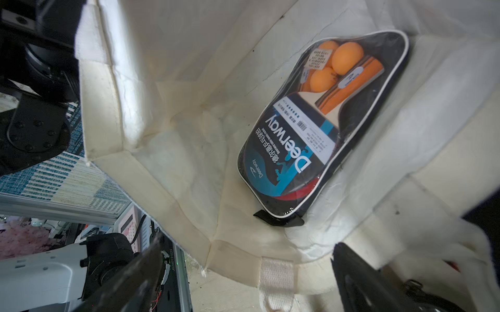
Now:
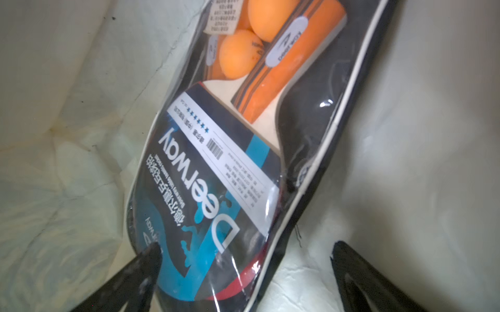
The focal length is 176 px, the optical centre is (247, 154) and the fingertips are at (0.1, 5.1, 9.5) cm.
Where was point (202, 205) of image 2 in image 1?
[290, 152]
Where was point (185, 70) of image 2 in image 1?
[287, 84]
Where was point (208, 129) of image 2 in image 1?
[299, 116]
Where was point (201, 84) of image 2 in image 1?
[297, 93]
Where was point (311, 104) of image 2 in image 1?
[357, 108]
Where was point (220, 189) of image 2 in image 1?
[303, 144]
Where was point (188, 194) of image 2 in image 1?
[282, 147]
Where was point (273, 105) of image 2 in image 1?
[338, 107]
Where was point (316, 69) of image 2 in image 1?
[363, 92]
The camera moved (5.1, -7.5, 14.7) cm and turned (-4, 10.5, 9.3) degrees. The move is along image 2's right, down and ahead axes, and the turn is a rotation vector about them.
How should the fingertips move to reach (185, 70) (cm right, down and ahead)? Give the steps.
Same point in image 1: (287, 84)
Lens distortion: small
With the camera's turn undone = (287, 84) rotated by (4, -10.5, -9.3) degrees = (242, 68)
Parallax in x = 242 - 185 = 57 px
Pixels from centre = 242 - 247 = -5 px
Depth = (focal length * move right - pixels from centre * move ahead) / parallax = (176 * 5.1 - (-5) * 14.7) / 57 = (897.6 - (-73.5)) / 57 = 971.1 / 57 = 17.0 cm
Right of the camera: about -6.0 cm
Down from the camera: about -7.6 cm
From the fingertips = (right, down, depth) - fingertips = (-6.0, -7.6, 17.0) - (0.1, 5.1, 9.5) = (-6.1, -12.7, 7.5) cm
Between the fingers? no
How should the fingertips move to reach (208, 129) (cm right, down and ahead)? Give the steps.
Same point in image 1: (299, 116)
Lens distortion: small
With the camera's turn undone = (299, 116) rotated by (4, -10.5, -9.3) degrees = (259, 99)
Parallax in x = 259 - 208 = 51 px
Pixels from centre = 259 - 247 = 12 px
Depth = (focal length * move right - pixels from centre * move ahead) / parallax = (176 * 5.1 - 12 * 14.7) / 51 = (897.6 - 176.4) / 51 = 721.2 / 51 = 14.1 cm
Right of the camera = (x - centre x) * depth / focal length = (208 - 247) * 14.1 / 176 = -3.1 cm
Down from the camera = (y - centre y) * depth / focal length = (129 - 154) * 14.1 / 176 = -2.0 cm
From the fingertips = (right, down, depth) - fingertips = (-3.1, -2.0, 14.1) - (0.1, 5.1, 9.5) = (-3.2, -7.1, 4.6) cm
Between the fingers? no
